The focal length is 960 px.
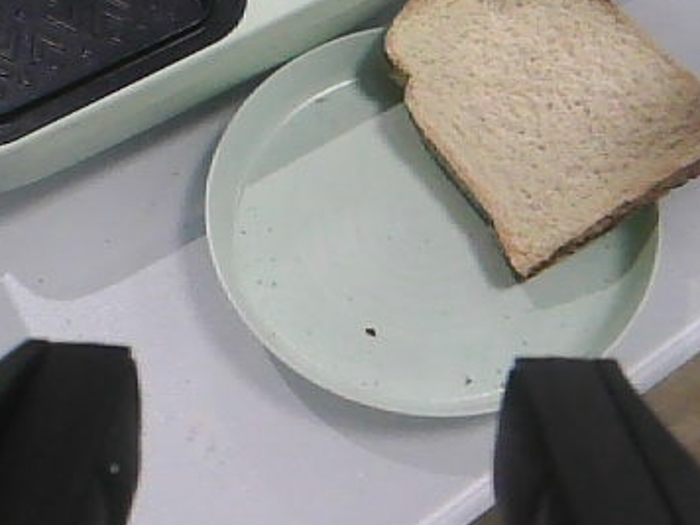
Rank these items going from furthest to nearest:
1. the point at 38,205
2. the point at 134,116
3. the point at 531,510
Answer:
the point at 38,205
the point at 134,116
the point at 531,510

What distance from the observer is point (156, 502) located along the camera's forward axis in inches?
14.36

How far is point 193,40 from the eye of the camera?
1.274 feet

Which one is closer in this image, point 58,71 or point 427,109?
point 58,71

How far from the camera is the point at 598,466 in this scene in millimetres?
93

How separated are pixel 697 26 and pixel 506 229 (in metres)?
0.165

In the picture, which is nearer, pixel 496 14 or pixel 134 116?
pixel 134 116

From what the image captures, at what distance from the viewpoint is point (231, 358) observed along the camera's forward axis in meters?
0.391

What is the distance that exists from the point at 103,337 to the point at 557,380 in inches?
12.30

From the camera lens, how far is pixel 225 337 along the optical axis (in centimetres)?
39.4

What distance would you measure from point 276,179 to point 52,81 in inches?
4.07

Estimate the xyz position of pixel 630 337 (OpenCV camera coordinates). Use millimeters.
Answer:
(113, 30, 398)

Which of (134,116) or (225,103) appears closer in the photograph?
(134,116)

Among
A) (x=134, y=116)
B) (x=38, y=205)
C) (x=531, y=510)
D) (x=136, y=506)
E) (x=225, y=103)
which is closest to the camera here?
(x=531, y=510)

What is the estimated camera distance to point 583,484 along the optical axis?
3.58 inches

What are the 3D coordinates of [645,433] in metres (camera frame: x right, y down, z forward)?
(0.029, 0.017, 0.099)

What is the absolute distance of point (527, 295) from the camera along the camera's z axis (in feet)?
1.319

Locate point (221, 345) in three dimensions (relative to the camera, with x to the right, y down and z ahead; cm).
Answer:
(-5.2, 3.3, 39.3)

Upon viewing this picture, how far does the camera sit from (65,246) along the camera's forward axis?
41.0cm

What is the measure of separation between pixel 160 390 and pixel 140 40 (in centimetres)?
14.2

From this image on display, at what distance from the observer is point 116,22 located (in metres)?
0.393

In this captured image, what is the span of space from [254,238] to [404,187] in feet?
0.231

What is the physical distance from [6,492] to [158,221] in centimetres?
33.5
